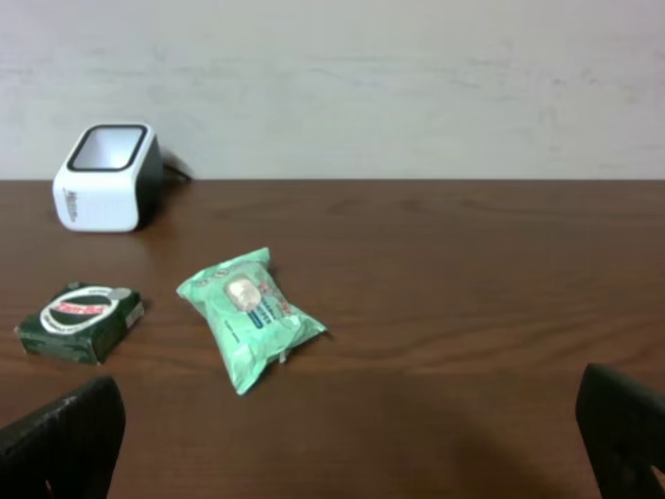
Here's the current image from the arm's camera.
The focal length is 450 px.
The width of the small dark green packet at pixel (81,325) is 0.071 metres.
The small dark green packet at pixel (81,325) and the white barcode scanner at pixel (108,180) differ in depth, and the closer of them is the small dark green packet.
